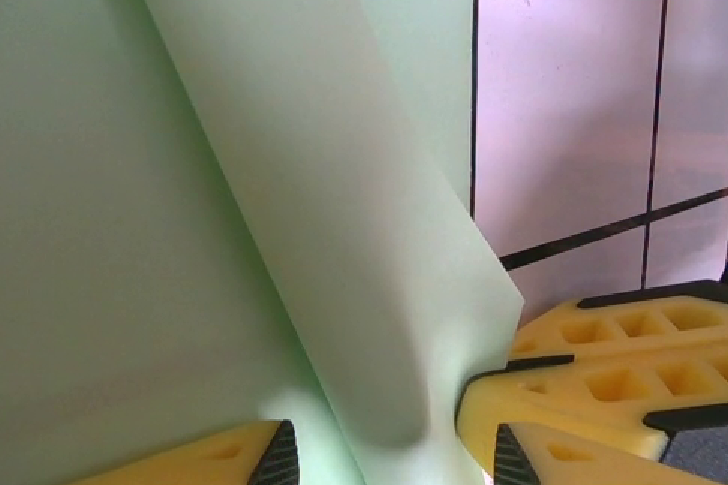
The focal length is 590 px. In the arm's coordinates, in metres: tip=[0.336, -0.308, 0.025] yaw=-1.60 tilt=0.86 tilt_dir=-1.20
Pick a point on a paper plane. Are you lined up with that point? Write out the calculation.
Paper plane: pixel (285, 169)
Going straight down, the gripper lands at: (331, 417)
Error right in the picture ≈ -0.009 m
Error up in the picture ≈ 0.044 m
Picture right, in the arm's axes = (cos(yaw), sin(yaw)) = (cos(-1.60), sin(-1.60)) = (-0.029, -1.000)
Picture up, in the arm's axes = (-sin(yaw), cos(yaw)) = (1.000, -0.029)
Move = error right × picture right + error up × picture up = -0.009 × (-0.029, -1.000) + 0.044 × (1.000, -0.029) = (0.044, 0.008) m
Target = tip + move = (0.336, -0.308) + (0.044, 0.008) = (0.380, -0.300) m
Length of the move = √(0.044² + 0.008²) = 0.045 m
Lined up (within 0.02 m)? 0.045 ≥ 0.02, so no
